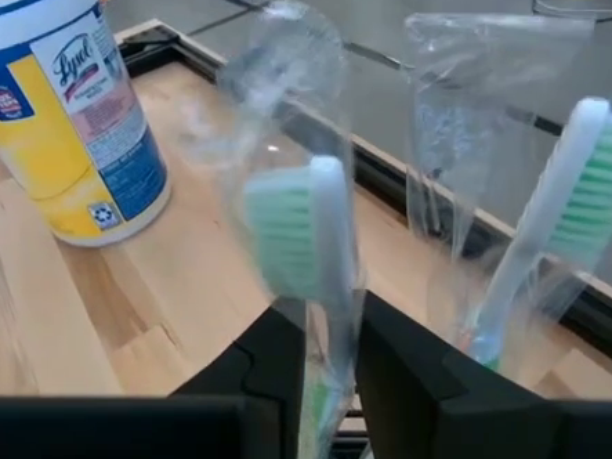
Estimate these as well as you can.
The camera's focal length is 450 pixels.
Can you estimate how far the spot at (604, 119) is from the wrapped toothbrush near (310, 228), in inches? Close to 2.1 in.
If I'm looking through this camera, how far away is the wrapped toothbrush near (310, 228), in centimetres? That's 7.9 cm.
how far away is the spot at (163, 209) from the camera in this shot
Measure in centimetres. 37.9 cm.
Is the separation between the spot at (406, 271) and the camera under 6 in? No.
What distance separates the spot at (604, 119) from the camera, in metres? That's 0.077 m.
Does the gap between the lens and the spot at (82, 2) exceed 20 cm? Yes.
